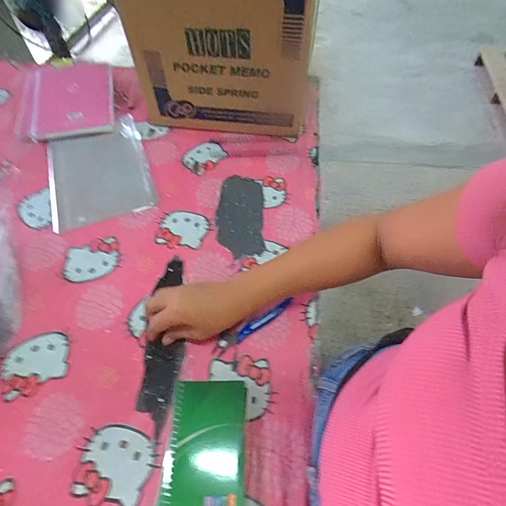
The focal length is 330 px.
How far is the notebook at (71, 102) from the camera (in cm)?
70.1
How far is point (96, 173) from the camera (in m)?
0.599
